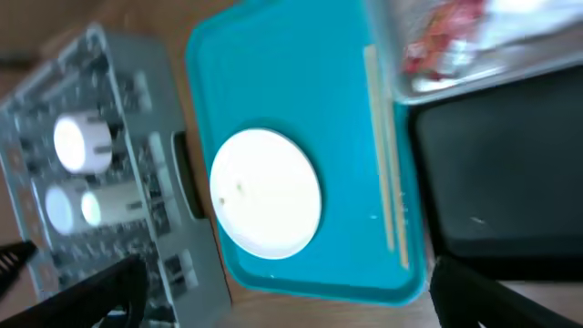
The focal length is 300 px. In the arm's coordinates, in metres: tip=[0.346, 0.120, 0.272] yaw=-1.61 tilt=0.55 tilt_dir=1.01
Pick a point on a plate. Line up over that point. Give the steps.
Plate: at (266, 193)
Where the gripper would land: (403, 159)
Gap right in the picture ≈ -0.186 m
Gap up in the picture ≈ -0.065 m
Picture right, in the arm's axes = (cos(yaw), sin(yaw)) = (cos(-1.61), sin(-1.61)) = (-0.039, -0.999)
Picture up, in the arm's axes = (-sin(yaw), cos(yaw)) = (0.999, -0.039)
Move = gap right · picture right + gap up · picture up = -0.186 · (-0.039, -0.999) + (-0.065) · (0.999, -0.039) = (-0.058, 0.188) m
Goal = tip + move = (0.346, 0.120) + (-0.058, 0.188) = (0.288, 0.308) m
Distance to move = √((-0.058)² + 0.188²) = 0.197 m
Lined up before the move (within 0.02 m)? 0.197 ≥ 0.02, so no
